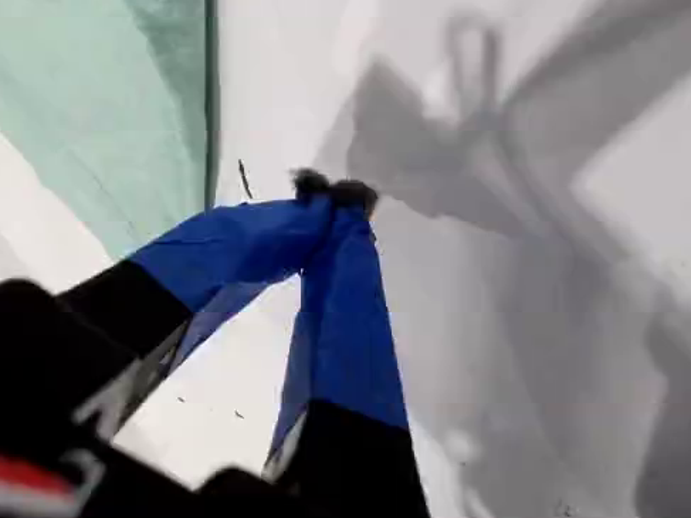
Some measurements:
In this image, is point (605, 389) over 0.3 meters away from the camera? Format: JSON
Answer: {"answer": false}
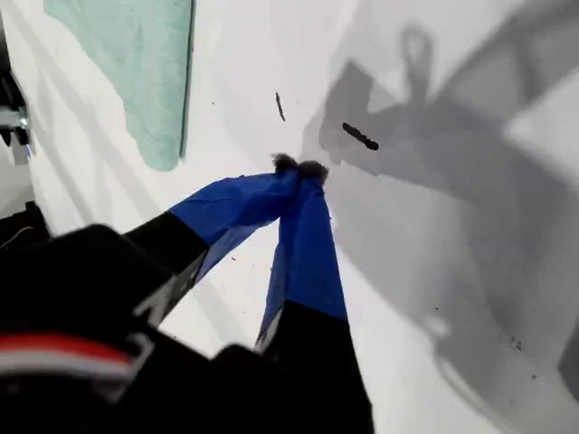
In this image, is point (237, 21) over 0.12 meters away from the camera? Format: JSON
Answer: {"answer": true}
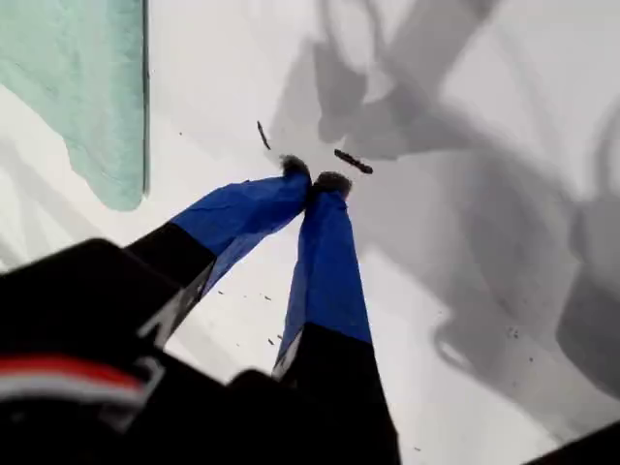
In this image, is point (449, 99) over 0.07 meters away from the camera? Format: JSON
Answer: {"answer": true}
